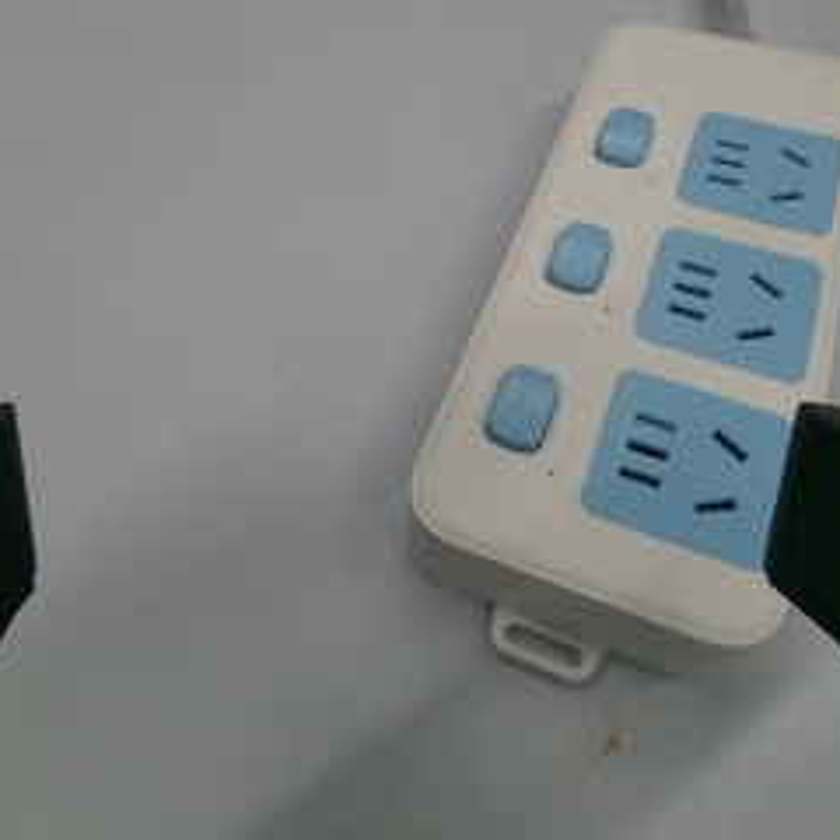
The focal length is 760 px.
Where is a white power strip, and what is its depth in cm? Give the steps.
Location: (596, 481)
Edges: (477, 327), (825, 390)
Size in pixels = sqrt((825 - 477)^2 + (390 - 327)^2) = 354 px
Physical size ≈ 7.1 cm
Depth = focal length * physical size / size in pixels = 760 * 7.1 / 354 = 15.2 cm
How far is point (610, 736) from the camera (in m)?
0.15
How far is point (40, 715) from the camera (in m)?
0.16
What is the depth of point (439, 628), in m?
0.16
